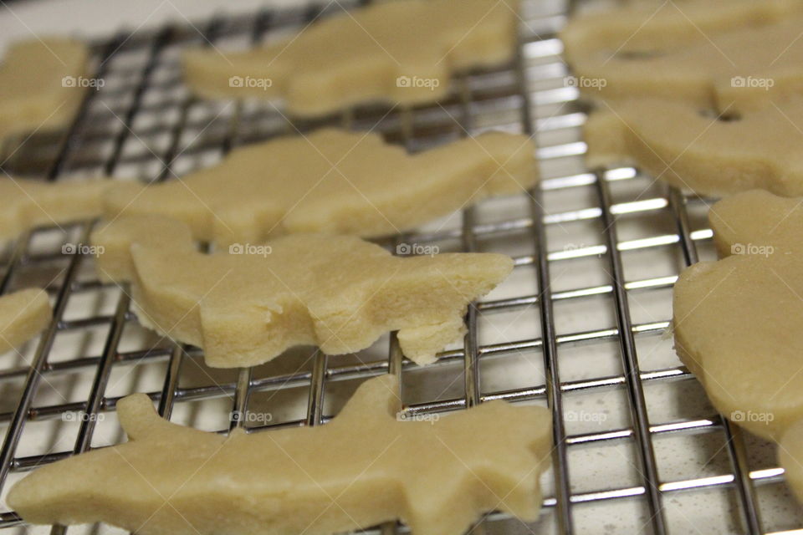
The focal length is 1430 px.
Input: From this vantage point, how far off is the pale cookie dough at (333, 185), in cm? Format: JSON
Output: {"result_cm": 33.3}
